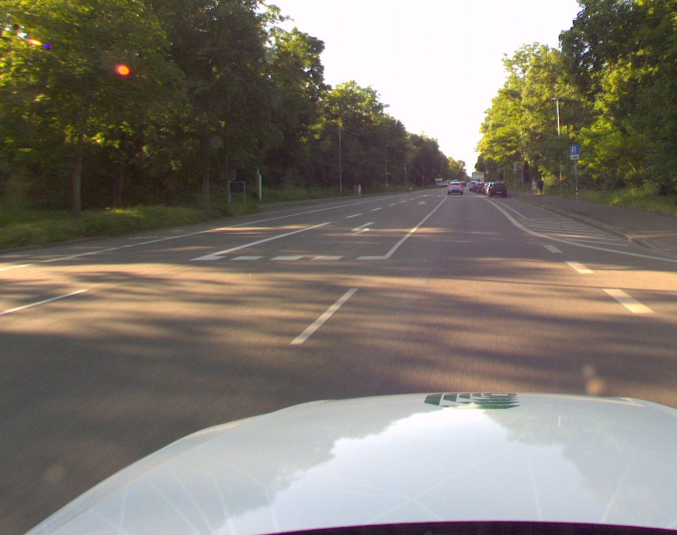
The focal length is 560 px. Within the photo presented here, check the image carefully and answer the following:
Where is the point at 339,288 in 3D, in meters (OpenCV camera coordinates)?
(0.09, 0.29, 8.45)

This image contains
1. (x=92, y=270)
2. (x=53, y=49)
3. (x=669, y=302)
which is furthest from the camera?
(x=53, y=49)

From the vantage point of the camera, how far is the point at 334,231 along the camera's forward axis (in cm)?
1827

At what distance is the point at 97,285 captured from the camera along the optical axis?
993 cm

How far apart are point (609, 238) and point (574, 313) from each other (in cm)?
967

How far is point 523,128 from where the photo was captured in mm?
60504

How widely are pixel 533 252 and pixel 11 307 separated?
893 cm

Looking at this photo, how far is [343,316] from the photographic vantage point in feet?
22.7

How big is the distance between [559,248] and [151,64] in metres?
15.0

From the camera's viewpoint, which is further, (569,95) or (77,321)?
(569,95)

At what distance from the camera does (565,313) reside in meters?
6.29

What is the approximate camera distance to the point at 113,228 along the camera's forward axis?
846 inches

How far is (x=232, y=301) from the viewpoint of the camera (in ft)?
26.4

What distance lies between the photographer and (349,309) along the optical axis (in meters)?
7.10

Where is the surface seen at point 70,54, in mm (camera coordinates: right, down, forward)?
(-7593, -6220, 17829)

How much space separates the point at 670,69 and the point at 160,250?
1845cm

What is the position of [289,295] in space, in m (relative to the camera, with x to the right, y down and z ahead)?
(-0.59, 0.34, 8.25)

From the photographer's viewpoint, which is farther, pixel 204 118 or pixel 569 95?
pixel 569 95

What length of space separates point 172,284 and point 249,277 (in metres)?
1.11

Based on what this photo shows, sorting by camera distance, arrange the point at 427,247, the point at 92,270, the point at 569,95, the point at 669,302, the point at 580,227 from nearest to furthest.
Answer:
the point at 669,302, the point at 92,270, the point at 427,247, the point at 580,227, the point at 569,95

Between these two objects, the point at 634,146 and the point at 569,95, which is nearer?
the point at 634,146

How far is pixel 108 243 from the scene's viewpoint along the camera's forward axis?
61.5 ft

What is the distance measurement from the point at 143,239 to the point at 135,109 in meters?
4.19
